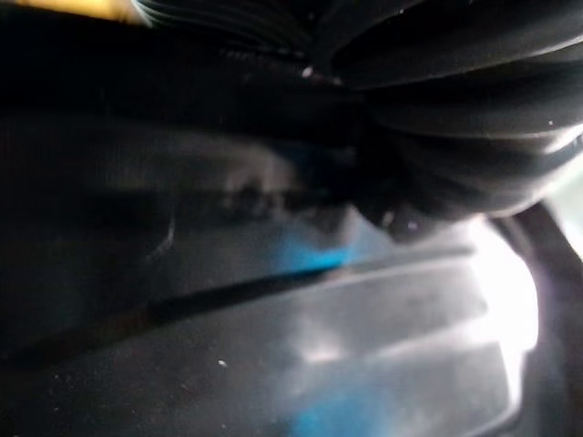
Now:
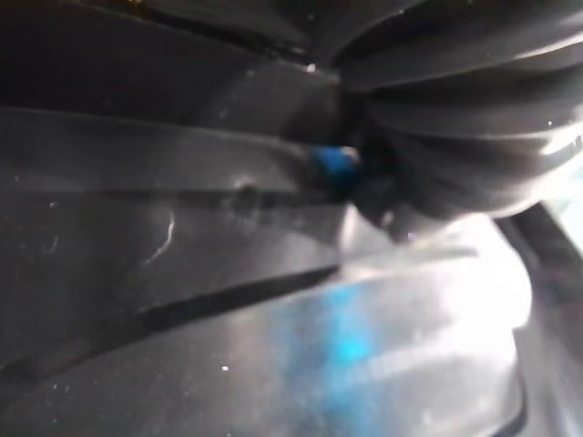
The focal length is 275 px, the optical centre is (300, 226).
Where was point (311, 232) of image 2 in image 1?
moved
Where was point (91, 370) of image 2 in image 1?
moved
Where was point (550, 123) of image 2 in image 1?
on the gripper
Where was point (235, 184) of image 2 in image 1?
moved
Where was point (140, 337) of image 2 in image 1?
moved
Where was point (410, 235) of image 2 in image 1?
moved
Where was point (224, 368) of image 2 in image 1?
moved
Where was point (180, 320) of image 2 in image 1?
moved
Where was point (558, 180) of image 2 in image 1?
on the gripper
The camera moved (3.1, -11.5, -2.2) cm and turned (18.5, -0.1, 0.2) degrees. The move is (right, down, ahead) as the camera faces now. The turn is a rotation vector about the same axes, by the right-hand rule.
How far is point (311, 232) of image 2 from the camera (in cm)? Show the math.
In image 1: it moved, so can't triangulate
Depth by eye ≈ 11.3 cm
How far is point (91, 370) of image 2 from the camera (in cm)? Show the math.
In image 1: it moved, so can't triangulate
Depth by eye ≈ 7.1 cm
